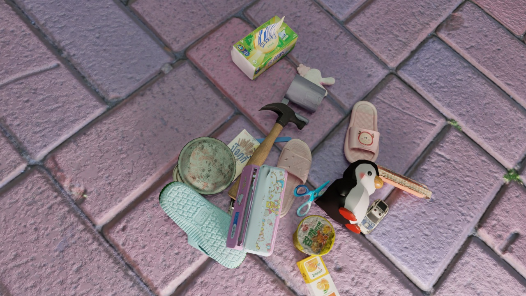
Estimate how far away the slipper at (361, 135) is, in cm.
113.4
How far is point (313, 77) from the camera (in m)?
1.17
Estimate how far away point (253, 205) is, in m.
0.89
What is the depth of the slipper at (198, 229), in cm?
96.3
